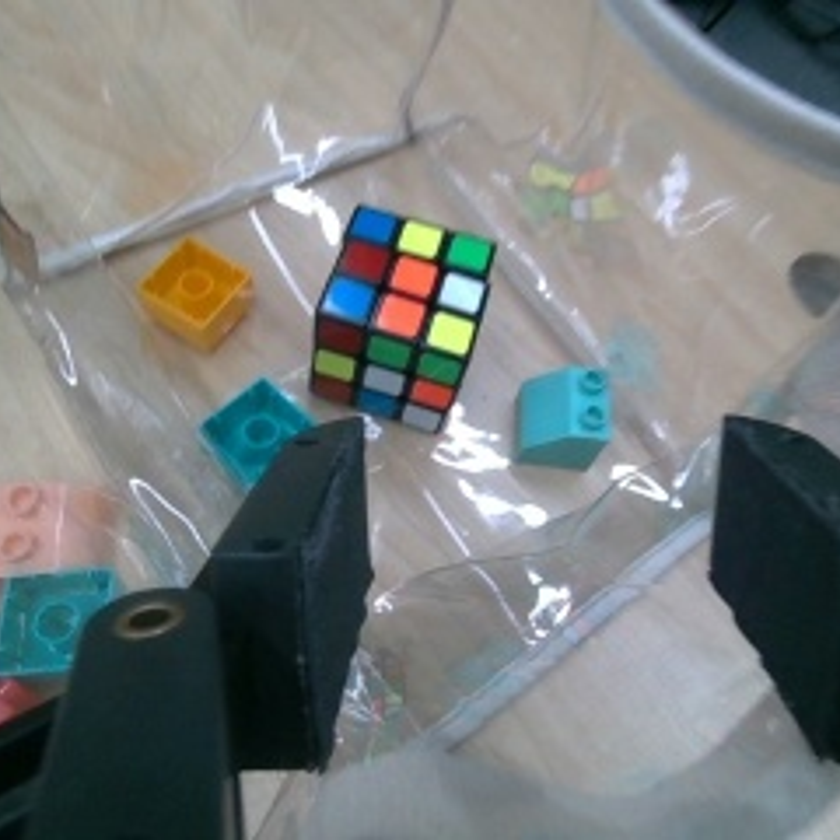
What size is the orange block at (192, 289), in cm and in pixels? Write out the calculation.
True size ≈ 3.7 cm
Edge pixels: (159, 267), (241, 321)
Apparent size = √((241 - 159)² + (321 - 267)²) = 98 px
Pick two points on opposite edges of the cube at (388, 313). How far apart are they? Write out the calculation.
True size ≈ 5.5 cm
Edge pixels: (322, 291), (475, 342)
Apparent size = √((475 - 322)² + (342 - 291)²) = 161 px
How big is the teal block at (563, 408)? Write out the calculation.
True size ≈ 3.9 cm
Edge pixels: (563, 369), (563, 467)
Apparent size = 467 - 369 = 98 px
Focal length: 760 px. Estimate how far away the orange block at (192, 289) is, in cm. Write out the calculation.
Distance from the camera = focal length × true size / apparent size = 760 × 3.7 / 98 = 28.7 cm
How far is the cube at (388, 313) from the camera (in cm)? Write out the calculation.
Distance from the camera = focal length × true size / apparent size = 760 × 5.5 / 161 = 26.0 cm
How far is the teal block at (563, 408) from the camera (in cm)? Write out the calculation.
Distance from the camera = focal length × true size / apparent size = 760 × 3.9 / 98 = 30.2 cm
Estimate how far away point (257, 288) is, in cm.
32.6
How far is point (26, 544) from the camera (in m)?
0.239
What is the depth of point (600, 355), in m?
0.344
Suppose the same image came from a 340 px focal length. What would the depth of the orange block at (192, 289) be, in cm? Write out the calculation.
Distance from the camera = focal length × true size / apparent size = 340 × 3.7 / 98 = 12.8 cm
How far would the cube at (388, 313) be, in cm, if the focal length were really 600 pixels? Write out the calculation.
Distance from the camera = focal length × true size / apparent size = 600 × 5.5 / 161 = 20.5 cm
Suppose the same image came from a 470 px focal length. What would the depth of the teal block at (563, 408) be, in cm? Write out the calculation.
Distance from the camera = focal length × true size / apparent size = 470 × 3.9 / 98 = 18.7 cm
